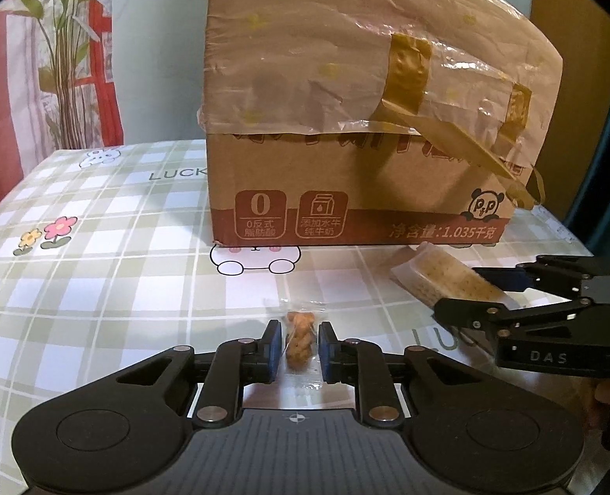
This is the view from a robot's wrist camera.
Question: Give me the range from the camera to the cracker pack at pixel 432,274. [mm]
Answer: 196 millimeters

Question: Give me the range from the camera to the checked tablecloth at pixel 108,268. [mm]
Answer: 187 millimeters

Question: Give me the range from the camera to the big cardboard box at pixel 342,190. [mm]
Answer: 199 millimeters

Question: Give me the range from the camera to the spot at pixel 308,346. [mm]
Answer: 147 millimeters

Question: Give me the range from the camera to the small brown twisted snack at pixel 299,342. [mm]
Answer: 147 millimeters

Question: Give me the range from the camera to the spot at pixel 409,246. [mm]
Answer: 246 millimeters

